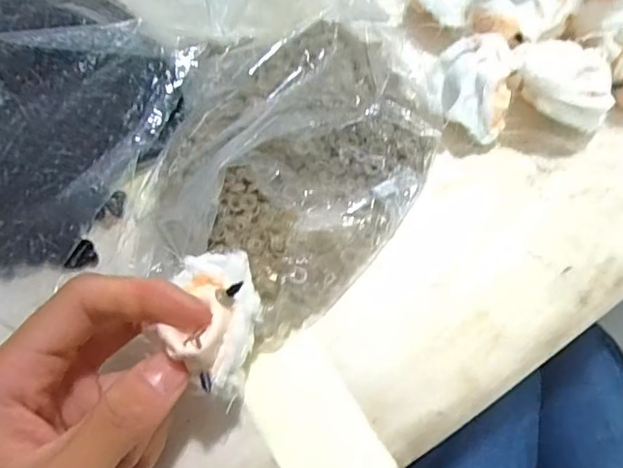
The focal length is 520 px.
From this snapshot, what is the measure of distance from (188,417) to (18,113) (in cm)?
19.2

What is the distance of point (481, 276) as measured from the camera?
256mm

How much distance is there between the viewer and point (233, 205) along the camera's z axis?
27.5 centimetres

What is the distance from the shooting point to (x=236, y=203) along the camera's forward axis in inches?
10.85

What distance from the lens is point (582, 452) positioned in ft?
1.284

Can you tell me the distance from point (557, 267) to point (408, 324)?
0.252 ft

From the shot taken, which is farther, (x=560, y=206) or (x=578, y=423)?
(x=578, y=423)

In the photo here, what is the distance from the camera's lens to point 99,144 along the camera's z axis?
290mm

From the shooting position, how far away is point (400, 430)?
231 millimetres

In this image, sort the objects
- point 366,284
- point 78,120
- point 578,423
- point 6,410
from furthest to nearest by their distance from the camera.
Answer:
point 578,423, point 78,120, point 366,284, point 6,410

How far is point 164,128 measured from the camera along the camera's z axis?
28.4cm

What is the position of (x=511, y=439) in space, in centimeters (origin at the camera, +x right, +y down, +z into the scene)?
(14.5, 14.9, 37.7)

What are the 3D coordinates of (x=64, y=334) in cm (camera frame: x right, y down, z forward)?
(-8.9, 3.6, 18.8)

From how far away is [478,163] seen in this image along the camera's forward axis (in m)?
0.284

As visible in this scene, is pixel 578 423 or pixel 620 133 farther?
pixel 578 423

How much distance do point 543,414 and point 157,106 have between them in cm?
36.5

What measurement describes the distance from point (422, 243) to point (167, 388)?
143mm

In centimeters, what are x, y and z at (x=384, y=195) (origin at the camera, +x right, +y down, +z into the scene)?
(3.7, -1.9, 26.4)

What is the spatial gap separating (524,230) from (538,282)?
28mm

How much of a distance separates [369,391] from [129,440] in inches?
4.25

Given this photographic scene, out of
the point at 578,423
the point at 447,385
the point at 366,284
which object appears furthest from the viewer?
the point at 578,423

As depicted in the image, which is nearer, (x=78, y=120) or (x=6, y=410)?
(x=6, y=410)

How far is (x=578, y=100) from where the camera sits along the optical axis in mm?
256
